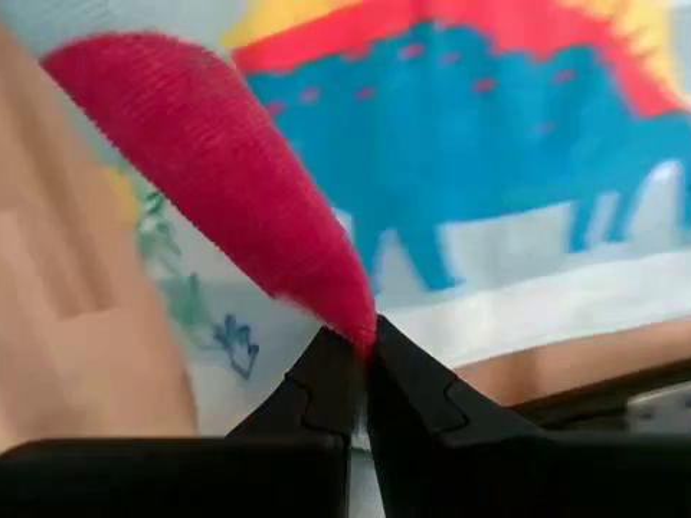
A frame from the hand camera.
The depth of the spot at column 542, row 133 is 24.1 cm.
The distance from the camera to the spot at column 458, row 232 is 24.8 cm.
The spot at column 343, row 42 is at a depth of 20.6 cm.
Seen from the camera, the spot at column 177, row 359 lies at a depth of 23.5 cm.
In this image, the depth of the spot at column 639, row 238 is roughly 27.6 cm.
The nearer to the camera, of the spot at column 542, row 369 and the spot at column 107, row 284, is the spot at column 107, row 284.
